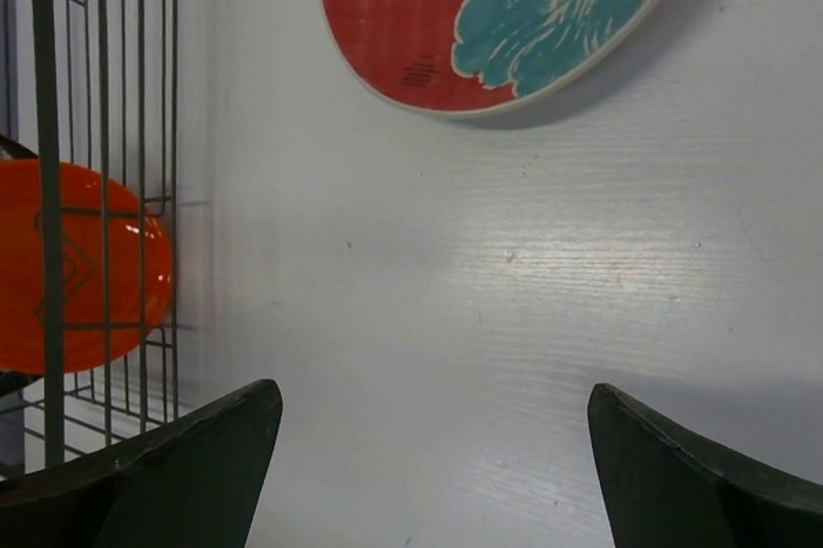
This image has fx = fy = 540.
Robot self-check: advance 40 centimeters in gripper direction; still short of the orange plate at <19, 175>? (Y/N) N
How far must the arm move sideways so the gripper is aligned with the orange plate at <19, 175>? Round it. Roughly 29 centimeters to the left.
